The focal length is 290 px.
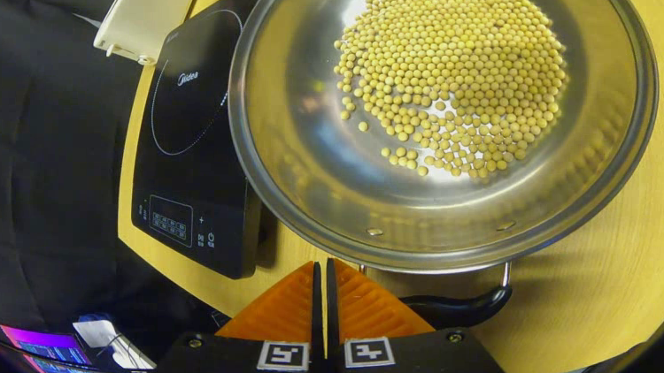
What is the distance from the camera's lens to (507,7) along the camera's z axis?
0.137 meters

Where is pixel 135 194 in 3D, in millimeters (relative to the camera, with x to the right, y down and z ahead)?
(-280, 24, 340)

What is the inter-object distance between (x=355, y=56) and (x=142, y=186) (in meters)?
0.322

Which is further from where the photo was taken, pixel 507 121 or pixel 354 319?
pixel 507 121

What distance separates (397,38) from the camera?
18.4 centimetres

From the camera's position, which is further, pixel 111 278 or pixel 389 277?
pixel 111 278

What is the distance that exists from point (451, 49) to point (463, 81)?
0.030m

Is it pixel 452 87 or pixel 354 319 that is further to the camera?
pixel 452 87

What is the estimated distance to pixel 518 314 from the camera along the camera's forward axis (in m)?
0.148

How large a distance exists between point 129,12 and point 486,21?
1.795 ft

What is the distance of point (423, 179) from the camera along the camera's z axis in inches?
6.88

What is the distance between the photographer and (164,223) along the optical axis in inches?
10.99

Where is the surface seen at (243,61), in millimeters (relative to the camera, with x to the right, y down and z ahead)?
(-66, -106, 188)

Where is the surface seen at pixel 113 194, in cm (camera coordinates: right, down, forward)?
(-82.3, 7.1, 85.9)

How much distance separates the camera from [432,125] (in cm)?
17.5

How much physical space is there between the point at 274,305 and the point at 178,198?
8.43 inches

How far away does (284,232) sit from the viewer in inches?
10.12

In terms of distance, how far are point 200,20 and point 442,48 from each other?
317 millimetres

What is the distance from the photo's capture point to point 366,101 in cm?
20.0

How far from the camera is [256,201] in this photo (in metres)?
0.221

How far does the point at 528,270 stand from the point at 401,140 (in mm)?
136

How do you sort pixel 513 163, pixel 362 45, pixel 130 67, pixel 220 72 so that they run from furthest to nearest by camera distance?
pixel 130 67, pixel 220 72, pixel 362 45, pixel 513 163

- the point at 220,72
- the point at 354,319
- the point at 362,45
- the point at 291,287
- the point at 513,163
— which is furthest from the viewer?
the point at 220,72
